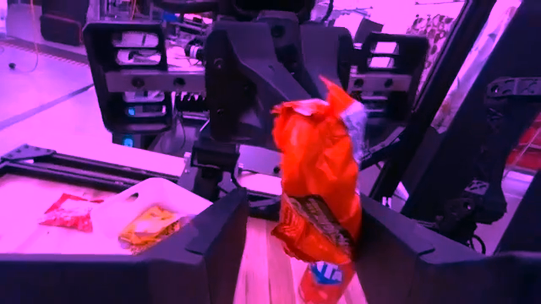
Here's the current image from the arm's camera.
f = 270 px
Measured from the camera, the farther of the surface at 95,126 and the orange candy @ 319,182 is the surface at 95,126.
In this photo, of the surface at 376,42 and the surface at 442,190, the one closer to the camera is the surface at 376,42.
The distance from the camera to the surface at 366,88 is 0.5 feet.
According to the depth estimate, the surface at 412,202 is 7.3 feet from the camera.
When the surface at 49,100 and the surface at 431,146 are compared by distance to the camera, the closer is the surface at 431,146.
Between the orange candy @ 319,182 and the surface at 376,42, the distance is 0.4 feet.
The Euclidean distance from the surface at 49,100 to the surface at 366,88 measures 11.5 feet.
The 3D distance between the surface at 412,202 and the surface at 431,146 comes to 1.6 feet.
